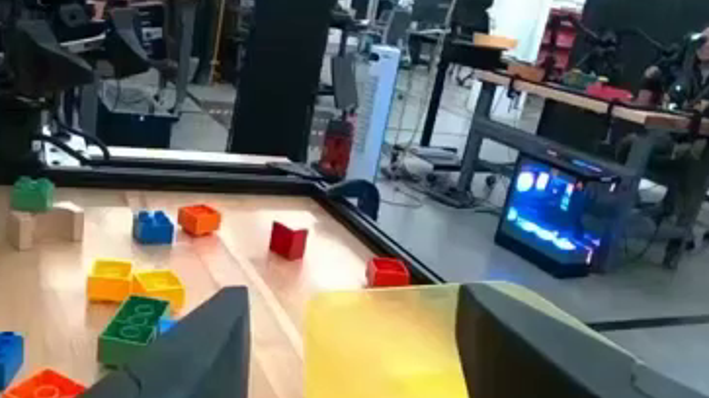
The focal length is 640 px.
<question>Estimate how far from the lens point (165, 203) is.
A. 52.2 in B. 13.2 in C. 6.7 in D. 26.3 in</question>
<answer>D. 26.3 in</answer>
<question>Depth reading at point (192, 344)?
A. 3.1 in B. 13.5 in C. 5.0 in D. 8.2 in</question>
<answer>A. 3.1 in</answer>
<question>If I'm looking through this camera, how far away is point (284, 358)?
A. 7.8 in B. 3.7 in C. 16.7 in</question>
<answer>C. 16.7 in</answer>
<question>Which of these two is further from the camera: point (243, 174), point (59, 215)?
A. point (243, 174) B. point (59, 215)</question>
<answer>A. point (243, 174)</answer>
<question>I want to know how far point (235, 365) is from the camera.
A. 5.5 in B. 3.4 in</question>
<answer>B. 3.4 in</answer>
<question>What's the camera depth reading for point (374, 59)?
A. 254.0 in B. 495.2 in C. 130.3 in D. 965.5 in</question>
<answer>C. 130.3 in</answer>
